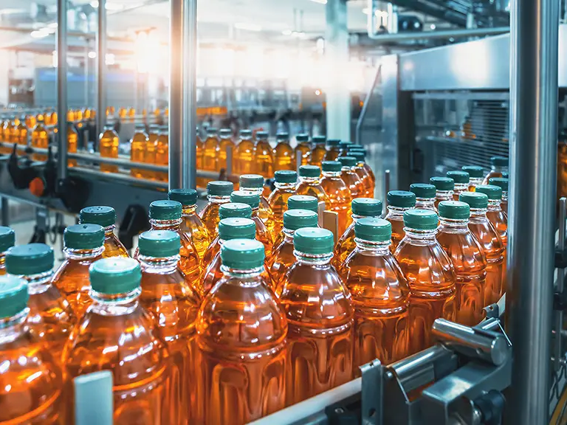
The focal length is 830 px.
What's the distance to the orange juice bottle at (x=170, y=314) from the camera position?
a) 1.135 m b) 0.770 m
b) 0.770 m

